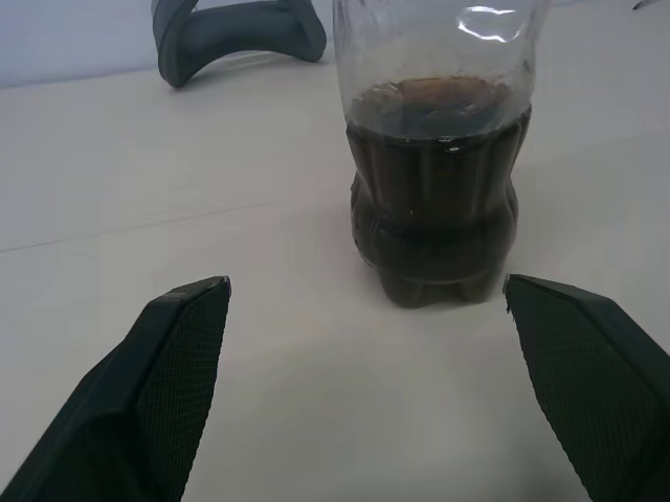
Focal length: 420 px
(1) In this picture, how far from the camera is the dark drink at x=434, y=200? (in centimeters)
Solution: 12.6cm
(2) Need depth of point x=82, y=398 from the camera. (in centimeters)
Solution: 5.8cm
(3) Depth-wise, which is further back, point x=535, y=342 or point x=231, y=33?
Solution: Point x=231, y=33
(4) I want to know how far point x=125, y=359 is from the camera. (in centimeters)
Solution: 6.2cm
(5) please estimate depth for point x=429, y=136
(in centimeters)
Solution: 11.3cm
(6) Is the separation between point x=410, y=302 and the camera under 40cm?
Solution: Yes
